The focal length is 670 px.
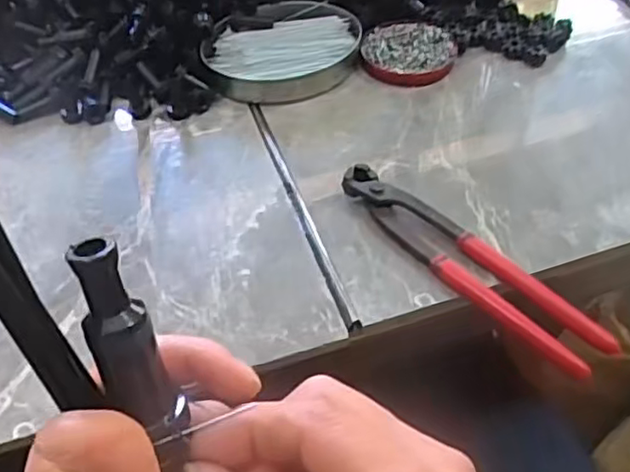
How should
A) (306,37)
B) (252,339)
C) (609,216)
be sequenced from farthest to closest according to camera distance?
(306,37), (609,216), (252,339)

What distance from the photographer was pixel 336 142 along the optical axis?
20.03 inches

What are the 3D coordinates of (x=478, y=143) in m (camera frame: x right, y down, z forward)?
(0.124, -0.070, 0.505)

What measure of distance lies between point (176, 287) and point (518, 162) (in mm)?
261

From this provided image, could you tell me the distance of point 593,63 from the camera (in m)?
0.56

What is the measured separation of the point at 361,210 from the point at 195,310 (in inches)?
5.25

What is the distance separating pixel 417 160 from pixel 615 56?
216 millimetres

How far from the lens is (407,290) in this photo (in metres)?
0.42

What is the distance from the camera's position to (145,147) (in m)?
0.51

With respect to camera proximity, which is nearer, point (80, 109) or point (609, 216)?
point (609, 216)

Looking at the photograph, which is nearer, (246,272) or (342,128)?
(246,272)

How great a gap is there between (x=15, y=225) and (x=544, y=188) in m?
0.37

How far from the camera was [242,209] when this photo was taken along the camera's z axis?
46.8 centimetres

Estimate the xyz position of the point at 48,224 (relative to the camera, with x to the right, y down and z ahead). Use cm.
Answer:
(-18.5, -0.8, 46.2)

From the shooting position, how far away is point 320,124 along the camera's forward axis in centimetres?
52.4

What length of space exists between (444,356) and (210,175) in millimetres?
217

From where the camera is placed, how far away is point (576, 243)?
0.44 m

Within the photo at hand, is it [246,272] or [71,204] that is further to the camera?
[71,204]

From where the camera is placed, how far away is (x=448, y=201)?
0.47m

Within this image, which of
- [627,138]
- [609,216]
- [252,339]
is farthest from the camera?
[627,138]

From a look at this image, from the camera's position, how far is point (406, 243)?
44.2 centimetres

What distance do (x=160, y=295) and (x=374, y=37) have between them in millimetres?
300

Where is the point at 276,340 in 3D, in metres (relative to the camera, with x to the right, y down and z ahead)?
(-0.023, 0.063, 0.399)
